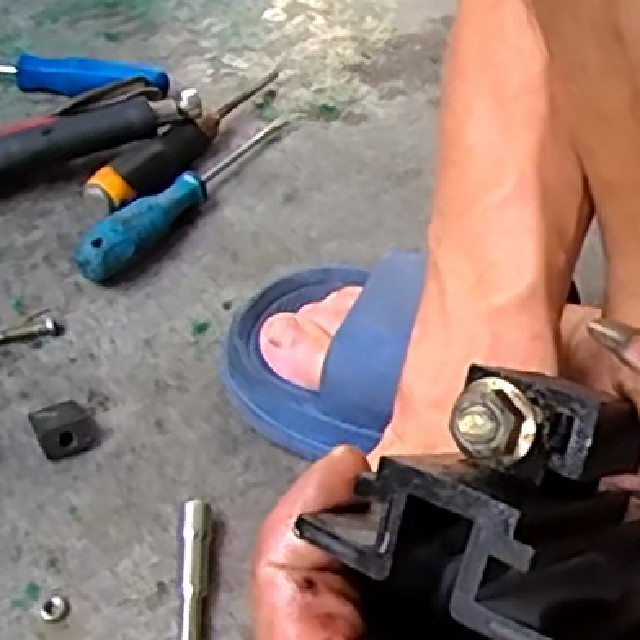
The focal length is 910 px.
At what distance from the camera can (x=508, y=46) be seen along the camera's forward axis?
0.320 metres

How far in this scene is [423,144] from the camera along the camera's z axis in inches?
24.38

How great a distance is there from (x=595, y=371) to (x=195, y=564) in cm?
18.2

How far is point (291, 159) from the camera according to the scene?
59.0 centimetres

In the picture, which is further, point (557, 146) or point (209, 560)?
point (209, 560)

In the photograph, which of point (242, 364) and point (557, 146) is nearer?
point (557, 146)

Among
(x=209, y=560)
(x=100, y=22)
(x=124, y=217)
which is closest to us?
(x=209, y=560)

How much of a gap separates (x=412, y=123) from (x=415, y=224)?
0.111 m

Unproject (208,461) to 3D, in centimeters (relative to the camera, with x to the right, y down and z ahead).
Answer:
(-5.2, 6.5, 42.0)

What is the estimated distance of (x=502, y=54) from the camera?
12.69 inches

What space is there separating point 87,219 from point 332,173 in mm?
164

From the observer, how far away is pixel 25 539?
1.257 ft

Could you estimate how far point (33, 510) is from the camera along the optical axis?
1.288 feet

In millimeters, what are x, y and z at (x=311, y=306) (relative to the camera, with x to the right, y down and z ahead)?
(-5, -7, 459)

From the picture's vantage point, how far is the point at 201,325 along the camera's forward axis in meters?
0.481

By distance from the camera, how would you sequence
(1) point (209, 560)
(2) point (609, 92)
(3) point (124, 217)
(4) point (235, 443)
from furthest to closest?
(3) point (124, 217) → (4) point (235, 443) → (1) point (209, 560) → (2) point (609, 92)

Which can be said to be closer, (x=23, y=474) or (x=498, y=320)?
(x=498, y=320)

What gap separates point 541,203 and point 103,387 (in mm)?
238

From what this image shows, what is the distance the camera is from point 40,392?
1.436 feet

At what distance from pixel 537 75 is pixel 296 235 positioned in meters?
0.245

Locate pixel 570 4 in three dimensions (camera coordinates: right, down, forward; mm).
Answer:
(68, -86, 245)

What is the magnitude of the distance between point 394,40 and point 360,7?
2.25 inches

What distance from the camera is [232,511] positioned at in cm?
40.6
